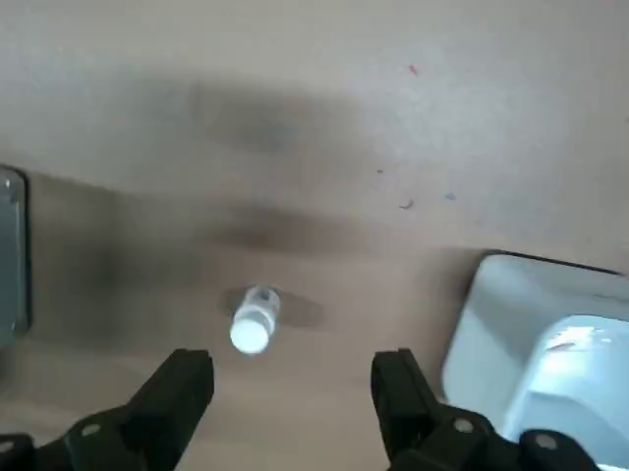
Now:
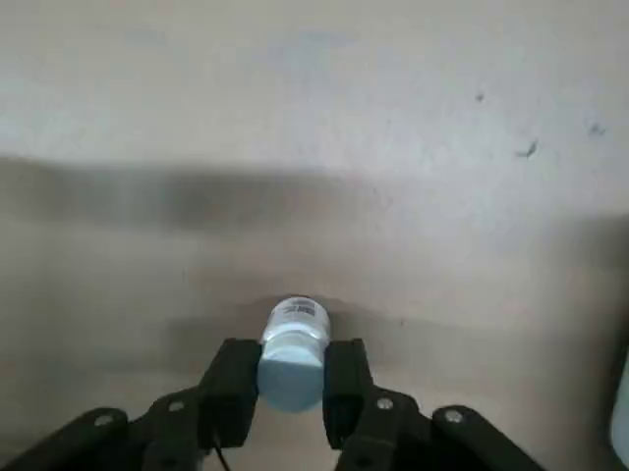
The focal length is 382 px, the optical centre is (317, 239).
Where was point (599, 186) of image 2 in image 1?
[449, 230]
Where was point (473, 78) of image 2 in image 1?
[377, 159]
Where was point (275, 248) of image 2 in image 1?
[252, 246]
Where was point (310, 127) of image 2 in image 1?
[276, 179]
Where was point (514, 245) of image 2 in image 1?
[395, 259]
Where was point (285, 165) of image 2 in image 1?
[260, 199]
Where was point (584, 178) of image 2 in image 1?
[440, 224]
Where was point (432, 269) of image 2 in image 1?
[345, 267]
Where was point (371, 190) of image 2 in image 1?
[311, 219]
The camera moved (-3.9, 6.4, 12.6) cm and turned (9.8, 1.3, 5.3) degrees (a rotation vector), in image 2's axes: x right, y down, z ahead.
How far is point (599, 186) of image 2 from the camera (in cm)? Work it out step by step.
Match in image 1: (449, 230)
Lens distortion: small
Corrected for the turn = (449, 230) rotated by (-9.8, -1.3, -5.3) degrees = (442, 284)
Parallax in x = 442 - 599 = -157 px
Pixels from centre = 442 - 317 = 125 px
Depth = (focal length * move right - pixels from centre * move ahead) / parallax = (382 * (-3.9) - 125 * 12.6) / (-157) = (-1489.8 - 1575) / (-157) = -3064.8 / (-157) = 19.5 cm
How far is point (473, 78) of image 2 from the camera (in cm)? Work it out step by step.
Match in image 1: (377, 159)
Lens distortion: small
Corrected for the turn = (377, 159) rotated by (-9.8, -1.3, -5.3) degrees = (362, 221)
Parallax in y = 221 - 78 = 143 px
Pixels from centre = 221 - 239 = -18 px
Depth = (focal length * move down - pixels from centre * move ahead) / parallax = (382 * 6.4 - (-18) * 12.6) / 143 = (2444.8 - (-226.8)) / 143 = 2671.6 / 143 = 18.7 cm
